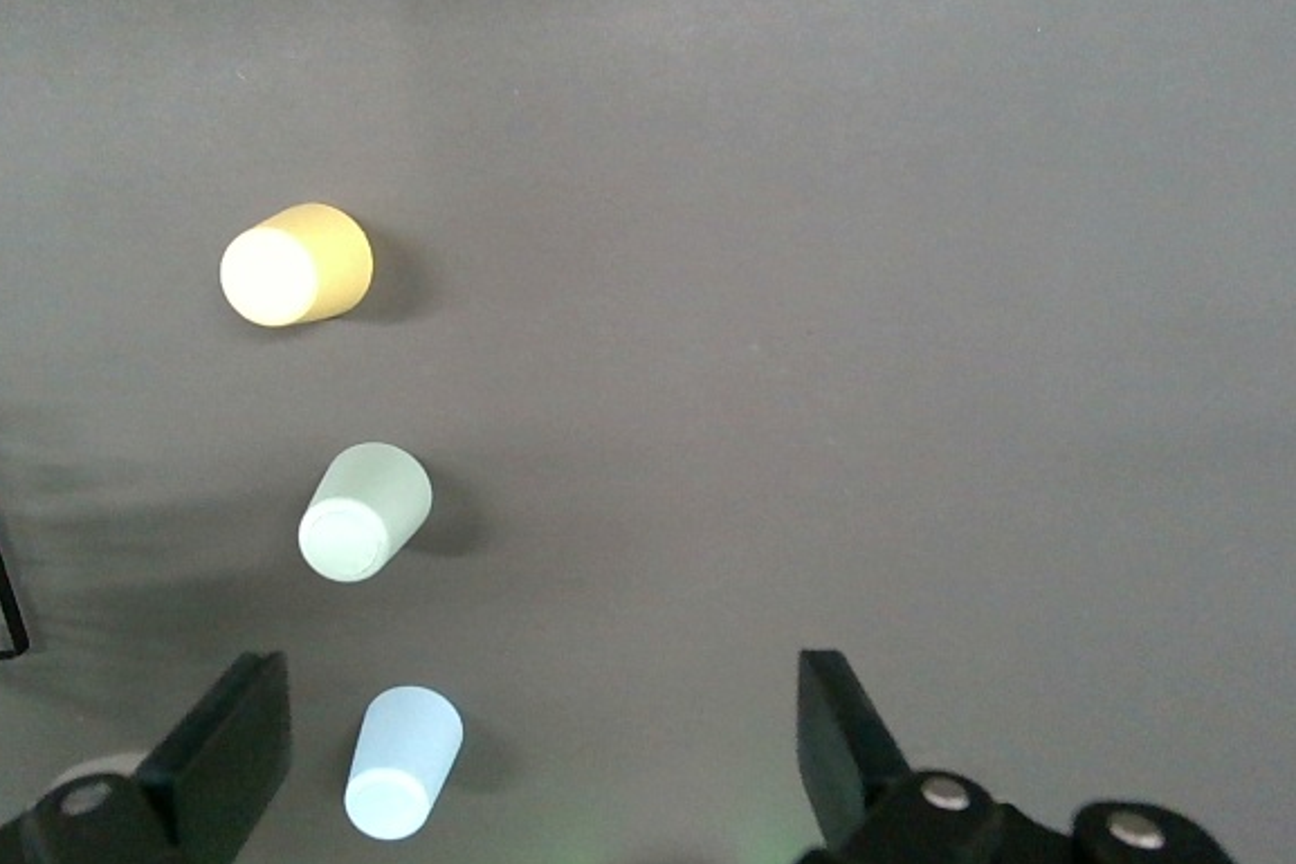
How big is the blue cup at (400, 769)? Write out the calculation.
Physical size ≈ 10.7 cm
Edges: (380, 841), (424, 687)
Size in pixels = sqrt((424 - 380)^2 + (841 - 687)^2) = 160 px
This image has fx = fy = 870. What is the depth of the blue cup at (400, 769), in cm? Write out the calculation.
Depth = focal length * physical size / size in pixels = 870 * 10.7 / 160 = 58.2 cm
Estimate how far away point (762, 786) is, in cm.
67.0
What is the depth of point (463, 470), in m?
0.610
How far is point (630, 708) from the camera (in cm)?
65.5
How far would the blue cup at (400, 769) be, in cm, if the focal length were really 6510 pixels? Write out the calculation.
Depth = focal length * physical size / size in pixels = 6510 * 10.7 / 160 = 435.4 cm
